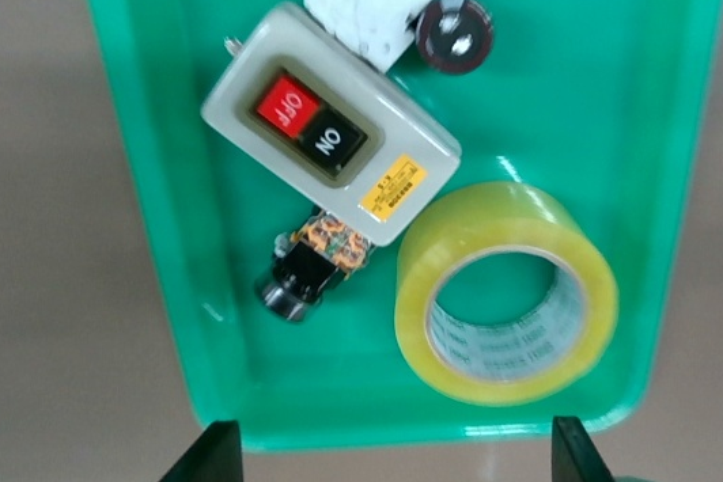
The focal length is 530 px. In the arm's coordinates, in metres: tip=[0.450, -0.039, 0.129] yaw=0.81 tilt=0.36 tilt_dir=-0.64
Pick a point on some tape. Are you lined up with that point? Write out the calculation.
Tape: pixel (507, 296)
Where the gripper would land: (400, 266)
Offset right in the image ≈ 0.061 m
Offset up in the image ≈ -0.045 m
Image right, in the arm's axes = (cos(yaw), sin(yaw)) = (cos(0.81), sin(0.81)) = (0.689, 0.724)
Image up, in the arm's axes = (-sin(yaw), cos(yaw)) = (-0.724, 0.689)
Move = offset right * image right + offset up * image up = 0.061 * (0.689, 0.724) + (-0.045) * (-0.724, 0.689) = (0.075, 0.013) m
Target = tip + move = (0.450, -0.039) + (0.075, 0.013) = (0.525, -0.026) m
Length of the move = sqrt(0.075^2 + 0.013^2) = 0.076 m
Lined up (within 0.02 m)? 0.076 >= 0.02, so no
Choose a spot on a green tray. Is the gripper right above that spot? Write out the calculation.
Green tray: pixel (672, 170)
Where the gripper would land: (400, 266)
Offset right in the image ≈ 0.135 m
Offset up in the image ≈ 0.040 m
Image right, in the arm's axes = (cos(yaw), sin(yaw)) = (cos(0.81), sin(0.81)) = (0.689, 0.724)
Image up, in the arm's axes = (-sin(yaw), cos(yaw)) = (-0.724, 0.689)
Move = offset right * image right + offset up * image up = 0.135 * (0.689, 0.724) + 0.040 * (-0.724, 0.689) = (0.064, 0.125) m
Target = tip + move = (0.450, -0.039) + (0.064, 0.125) = (0.514, 0.086) m
Length of the move = sqrt(0.064^2 + 0.125^2) = 0.140 m
Lined up (within 0.02 m)? 0.140 >= 0.02, so no
